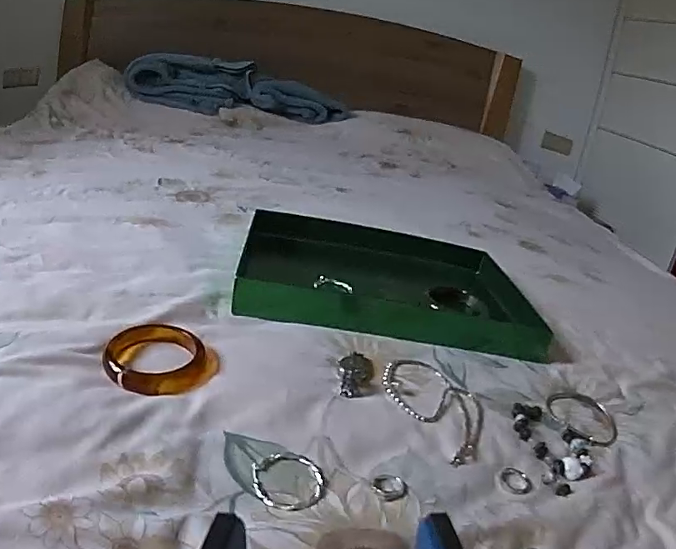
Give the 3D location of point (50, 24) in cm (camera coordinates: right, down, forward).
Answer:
(-113.7, -110.2, 168.9)

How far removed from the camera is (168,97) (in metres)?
1.539

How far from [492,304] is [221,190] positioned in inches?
18.34

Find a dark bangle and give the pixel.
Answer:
(454, 298)

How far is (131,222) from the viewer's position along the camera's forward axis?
23.75 inches

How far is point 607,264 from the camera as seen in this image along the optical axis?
0.910 meters

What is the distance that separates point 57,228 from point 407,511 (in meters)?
0.526

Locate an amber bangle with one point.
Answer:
(157, 359)

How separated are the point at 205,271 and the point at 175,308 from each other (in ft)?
0.284

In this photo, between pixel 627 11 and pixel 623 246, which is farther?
pixel 627 11

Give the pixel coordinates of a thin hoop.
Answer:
(287,481)

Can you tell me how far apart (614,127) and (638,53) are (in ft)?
1.309

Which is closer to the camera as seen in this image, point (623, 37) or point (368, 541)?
point (368, 541)

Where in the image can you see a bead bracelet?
(577, 468)

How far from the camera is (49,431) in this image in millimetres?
263

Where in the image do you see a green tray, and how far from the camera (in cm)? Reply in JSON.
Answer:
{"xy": [382, 323], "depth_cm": 44.3}

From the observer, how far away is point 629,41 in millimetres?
1978

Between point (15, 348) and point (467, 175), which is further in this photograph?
point (467, 175)

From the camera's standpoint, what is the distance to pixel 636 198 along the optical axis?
76.00 inches

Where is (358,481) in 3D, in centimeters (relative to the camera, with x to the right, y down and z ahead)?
(1.2, 11.8, 27.7)

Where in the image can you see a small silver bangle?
(334, 283)

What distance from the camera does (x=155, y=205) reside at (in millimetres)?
683

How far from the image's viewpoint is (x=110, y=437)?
0.892 feet
